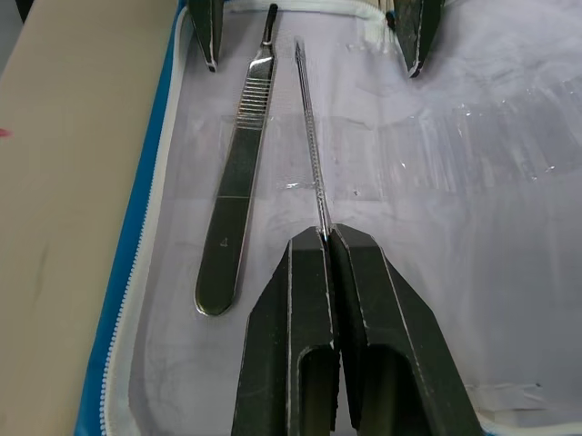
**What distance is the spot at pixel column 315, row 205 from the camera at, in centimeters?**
About 11.5 centimeters.

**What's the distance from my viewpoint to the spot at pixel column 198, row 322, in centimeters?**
About 9.9 centimeters.

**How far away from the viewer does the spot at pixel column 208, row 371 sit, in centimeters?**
About 9.4 centimeters.

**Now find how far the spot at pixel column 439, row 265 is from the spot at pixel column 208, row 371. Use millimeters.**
About 72 millimeters.

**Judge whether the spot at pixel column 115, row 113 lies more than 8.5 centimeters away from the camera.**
Yep.

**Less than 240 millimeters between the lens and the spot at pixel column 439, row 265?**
Yep.

